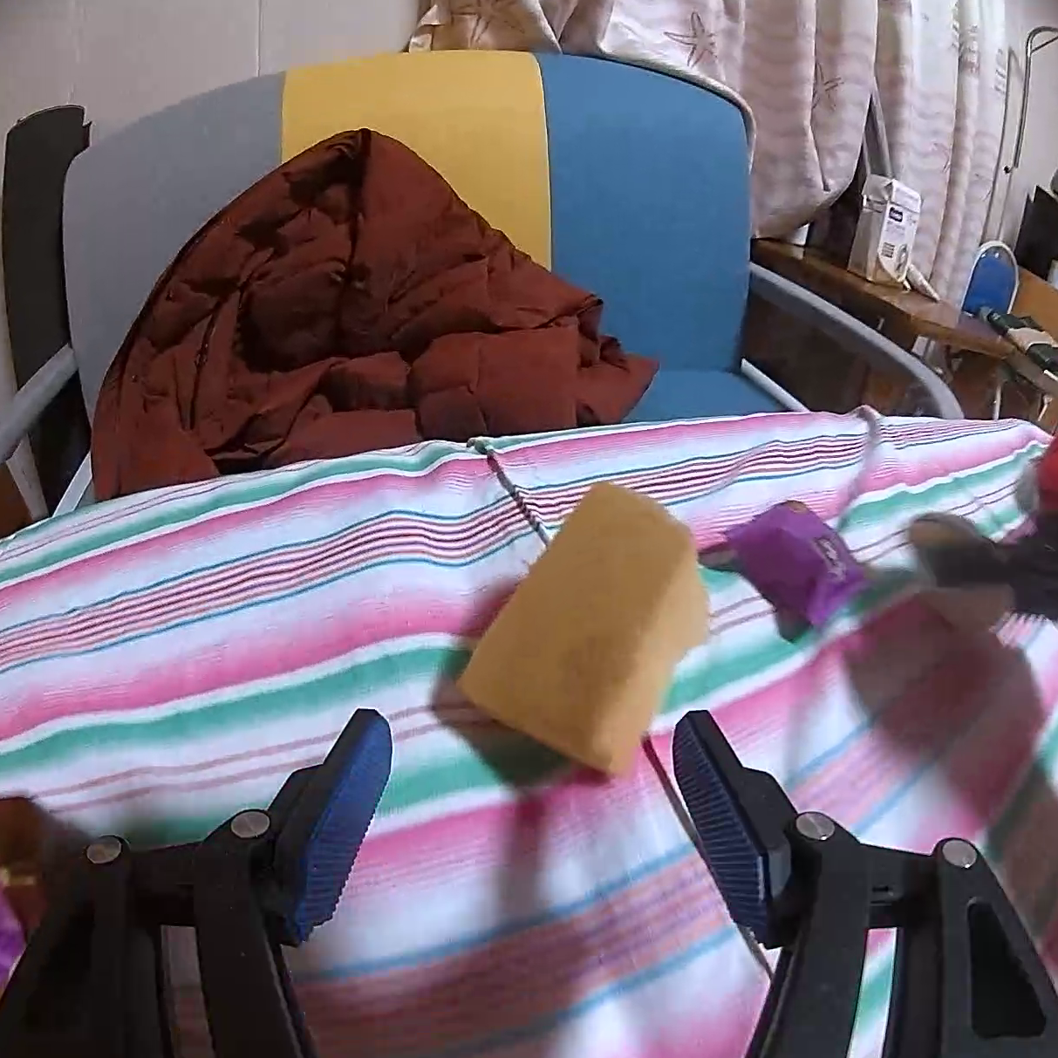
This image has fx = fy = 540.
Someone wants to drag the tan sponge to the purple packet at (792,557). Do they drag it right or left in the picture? right
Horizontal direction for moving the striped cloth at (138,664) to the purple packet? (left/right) right
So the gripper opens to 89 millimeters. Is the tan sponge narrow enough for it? yes
